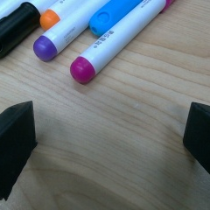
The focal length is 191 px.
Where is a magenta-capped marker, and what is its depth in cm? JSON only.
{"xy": [111, 48], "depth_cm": 11.7}
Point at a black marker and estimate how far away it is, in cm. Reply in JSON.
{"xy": [8, 29], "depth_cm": 12.1}
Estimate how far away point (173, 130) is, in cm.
10.5
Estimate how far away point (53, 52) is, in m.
0.12
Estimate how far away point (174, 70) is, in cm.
12.3
